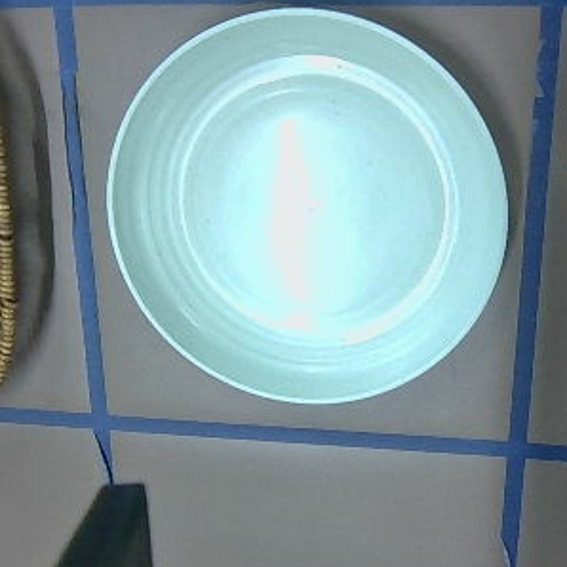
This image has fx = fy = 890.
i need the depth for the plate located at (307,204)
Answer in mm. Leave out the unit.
448
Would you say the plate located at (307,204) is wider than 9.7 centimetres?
Yes.
